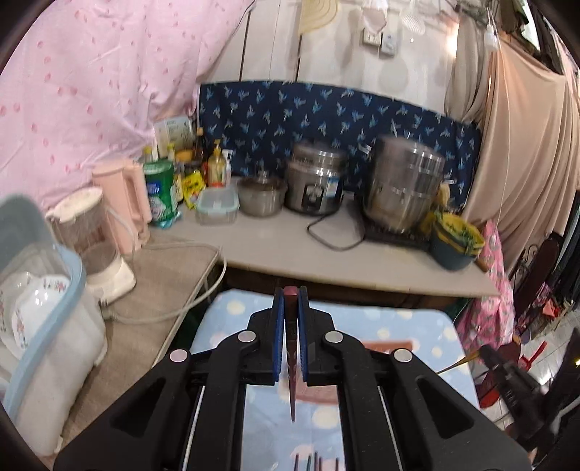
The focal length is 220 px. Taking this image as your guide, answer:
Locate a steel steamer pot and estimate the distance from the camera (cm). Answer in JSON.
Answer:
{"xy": [404, 185], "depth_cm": 65.3}

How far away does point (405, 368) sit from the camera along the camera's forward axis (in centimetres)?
5.1

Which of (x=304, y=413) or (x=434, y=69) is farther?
(x=434, y=69)

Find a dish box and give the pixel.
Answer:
[40, 308]

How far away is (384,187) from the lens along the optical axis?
692 mm

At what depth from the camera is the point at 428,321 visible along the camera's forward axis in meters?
0.51

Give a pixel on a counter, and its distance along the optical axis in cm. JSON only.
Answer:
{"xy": [326, 254], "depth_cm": 68.5}

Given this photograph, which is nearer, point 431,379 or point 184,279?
point 431,379

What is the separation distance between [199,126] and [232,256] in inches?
30.72

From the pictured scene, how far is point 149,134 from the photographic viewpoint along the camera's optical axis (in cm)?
70.9

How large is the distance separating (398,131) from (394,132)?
0.02 metres

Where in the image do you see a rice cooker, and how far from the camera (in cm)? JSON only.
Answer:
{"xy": [314, 185], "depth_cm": 78.5}

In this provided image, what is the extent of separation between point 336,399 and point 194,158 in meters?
1.00

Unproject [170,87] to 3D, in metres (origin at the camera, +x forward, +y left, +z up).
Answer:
(0.665, 0.492, 0.601)

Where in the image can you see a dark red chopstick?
(291, 366)

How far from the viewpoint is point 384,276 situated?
624 mm

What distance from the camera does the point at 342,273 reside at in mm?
619

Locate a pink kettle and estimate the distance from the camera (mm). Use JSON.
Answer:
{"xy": [129, 203], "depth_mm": 458}

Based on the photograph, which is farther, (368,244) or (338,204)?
(338,204)

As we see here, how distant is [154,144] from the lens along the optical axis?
76.5 cm

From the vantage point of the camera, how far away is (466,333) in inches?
28.41

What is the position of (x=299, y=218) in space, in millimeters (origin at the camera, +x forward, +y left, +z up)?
(855, -35, 64)

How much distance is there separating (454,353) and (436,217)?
49.5 centimetres
